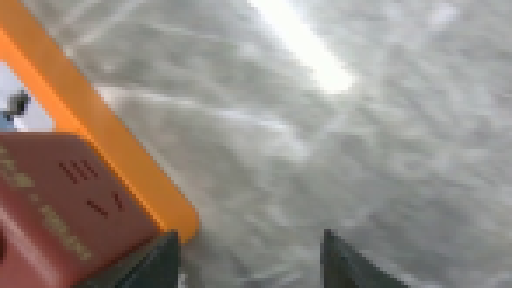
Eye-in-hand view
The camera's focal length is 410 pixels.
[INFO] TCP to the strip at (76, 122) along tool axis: 3.8 centimetres
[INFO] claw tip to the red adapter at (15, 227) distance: 7.5 centimetres
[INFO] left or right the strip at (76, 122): Left
